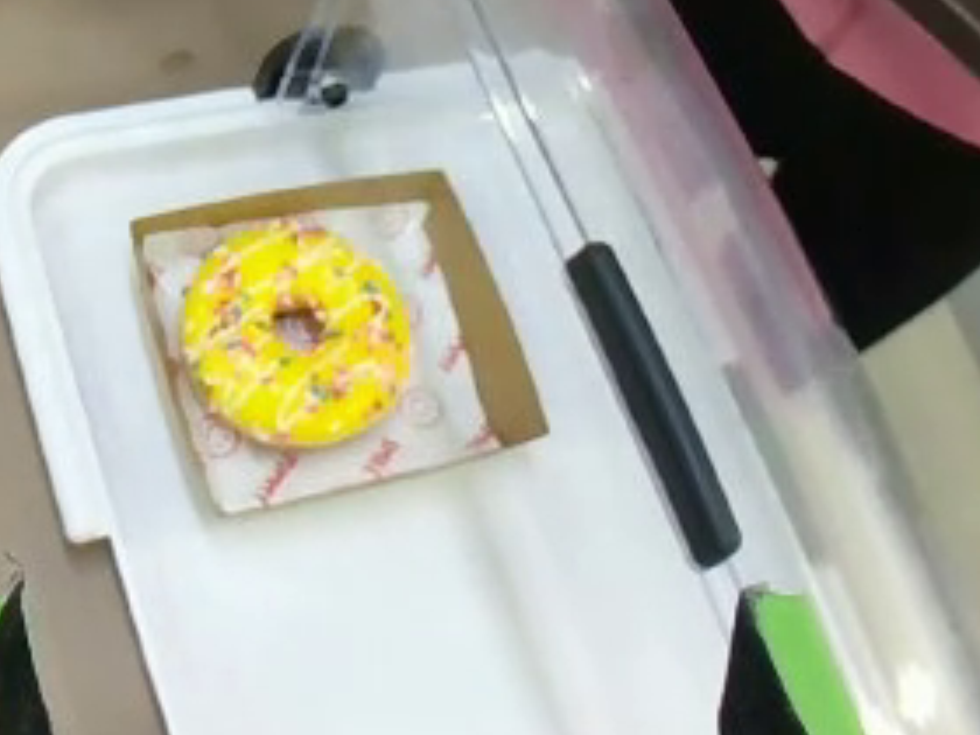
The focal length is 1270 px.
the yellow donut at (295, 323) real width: 90 mm.
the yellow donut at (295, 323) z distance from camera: 499 mm.
